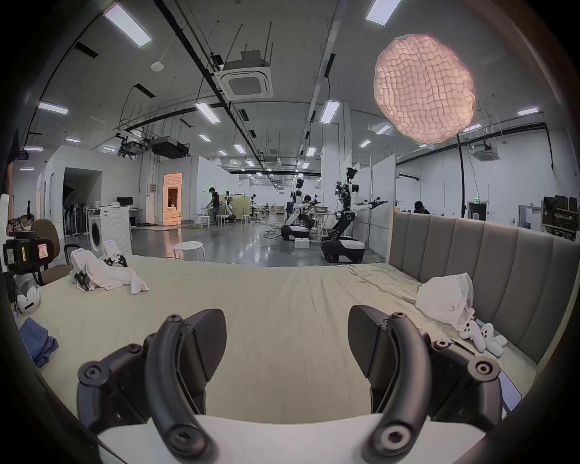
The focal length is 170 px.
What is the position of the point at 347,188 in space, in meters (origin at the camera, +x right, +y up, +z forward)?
(0.868, 0.676, 2.472)

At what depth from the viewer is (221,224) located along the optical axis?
621.8cm

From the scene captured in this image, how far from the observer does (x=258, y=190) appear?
7.062 m

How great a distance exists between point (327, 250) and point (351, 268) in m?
1.611

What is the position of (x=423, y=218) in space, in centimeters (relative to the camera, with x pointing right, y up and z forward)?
(68.4, 7.4, 70.9)

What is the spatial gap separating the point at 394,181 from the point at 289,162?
19.305ft

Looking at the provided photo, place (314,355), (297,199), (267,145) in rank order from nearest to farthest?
(314,355) < (297,199) < (267,145)

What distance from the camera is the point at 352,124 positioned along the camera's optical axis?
5643mm

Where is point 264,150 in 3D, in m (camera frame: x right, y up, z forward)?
(-1.224, 3.855, 7.393)

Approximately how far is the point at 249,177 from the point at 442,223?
7271 mm

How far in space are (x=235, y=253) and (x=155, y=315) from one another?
267.8 centimetres

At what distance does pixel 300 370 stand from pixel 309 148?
23.379 ft

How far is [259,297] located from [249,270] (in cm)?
29.8

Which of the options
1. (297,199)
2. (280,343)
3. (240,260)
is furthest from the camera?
(297,199)

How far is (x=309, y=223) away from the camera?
15.056ft

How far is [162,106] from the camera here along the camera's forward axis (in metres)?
4.064

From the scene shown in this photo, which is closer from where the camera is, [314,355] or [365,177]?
[314,355]

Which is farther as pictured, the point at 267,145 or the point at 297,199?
the point at 267,145

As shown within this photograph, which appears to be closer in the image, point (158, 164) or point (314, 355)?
point (314, 355)

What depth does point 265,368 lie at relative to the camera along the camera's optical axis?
301 mm

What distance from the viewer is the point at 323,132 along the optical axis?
5704 mm

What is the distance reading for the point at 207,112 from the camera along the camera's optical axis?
11.401 ft

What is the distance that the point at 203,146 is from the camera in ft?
21.235
